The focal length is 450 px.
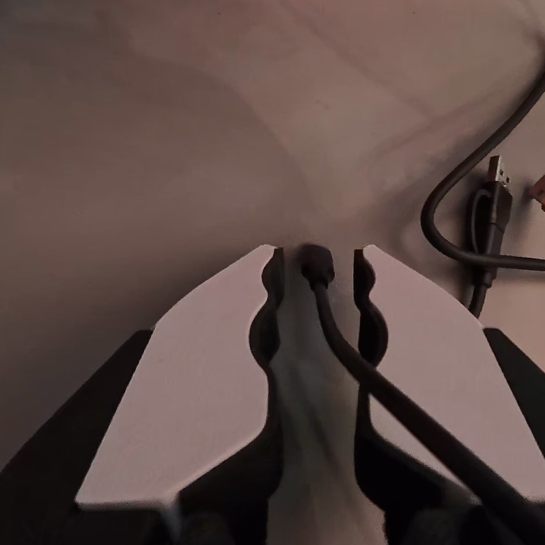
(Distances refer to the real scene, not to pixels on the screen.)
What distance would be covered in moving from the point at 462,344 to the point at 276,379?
7.7cm

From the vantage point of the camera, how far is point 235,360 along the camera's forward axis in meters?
0.089

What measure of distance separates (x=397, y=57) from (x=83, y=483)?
19.0cm

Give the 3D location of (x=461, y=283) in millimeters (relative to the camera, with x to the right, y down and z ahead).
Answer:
(73, 4, 162)

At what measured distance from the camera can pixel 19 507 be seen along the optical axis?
2.63 inches

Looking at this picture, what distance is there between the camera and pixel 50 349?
153 millimetres

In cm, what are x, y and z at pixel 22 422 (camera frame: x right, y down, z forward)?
(-7.4, 4.6, 14.7)

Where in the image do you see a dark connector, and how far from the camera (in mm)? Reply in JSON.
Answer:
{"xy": [496, 199], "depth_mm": 159}

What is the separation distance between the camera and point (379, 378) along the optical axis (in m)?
0.081

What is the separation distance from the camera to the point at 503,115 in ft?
0.601

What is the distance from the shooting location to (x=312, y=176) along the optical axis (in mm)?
173

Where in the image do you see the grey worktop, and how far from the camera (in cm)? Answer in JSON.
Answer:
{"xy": [50, 147], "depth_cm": 17.2}

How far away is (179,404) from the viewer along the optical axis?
80 mm

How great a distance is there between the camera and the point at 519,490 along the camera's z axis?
0.199 ft

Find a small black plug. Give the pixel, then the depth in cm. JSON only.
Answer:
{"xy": [313, 258], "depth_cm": 15.8}
